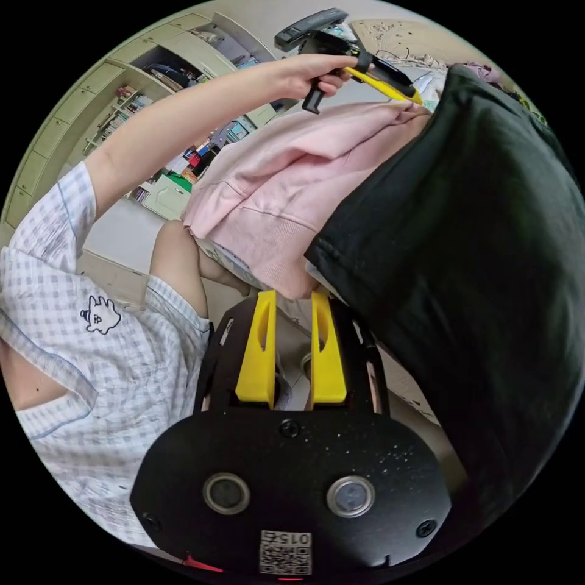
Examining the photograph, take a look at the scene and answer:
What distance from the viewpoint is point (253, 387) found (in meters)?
0.062

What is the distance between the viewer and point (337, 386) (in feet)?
0.206

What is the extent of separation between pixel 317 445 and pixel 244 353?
0.166 ft

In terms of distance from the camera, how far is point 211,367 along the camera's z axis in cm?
7.0

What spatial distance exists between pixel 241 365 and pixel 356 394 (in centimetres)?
4.9

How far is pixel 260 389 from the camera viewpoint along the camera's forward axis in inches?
2.44

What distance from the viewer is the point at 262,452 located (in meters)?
0.038

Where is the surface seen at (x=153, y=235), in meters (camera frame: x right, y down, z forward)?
(-2.177, -0.993, 2.070)

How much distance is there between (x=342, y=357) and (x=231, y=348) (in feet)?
0.172

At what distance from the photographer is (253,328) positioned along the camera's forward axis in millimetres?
89

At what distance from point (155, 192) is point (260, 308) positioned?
2.362m

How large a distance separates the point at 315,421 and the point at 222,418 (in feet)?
0.099

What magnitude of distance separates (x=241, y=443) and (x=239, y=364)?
36mm

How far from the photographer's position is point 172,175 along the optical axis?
1.535 metres

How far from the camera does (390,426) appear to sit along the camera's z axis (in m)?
0.043

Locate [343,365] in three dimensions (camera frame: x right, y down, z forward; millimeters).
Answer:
(22, 29, 71)

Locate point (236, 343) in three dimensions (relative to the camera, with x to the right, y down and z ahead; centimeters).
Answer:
(-2.8, 2.2, 8.1)

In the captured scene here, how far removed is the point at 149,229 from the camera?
1.978 meters
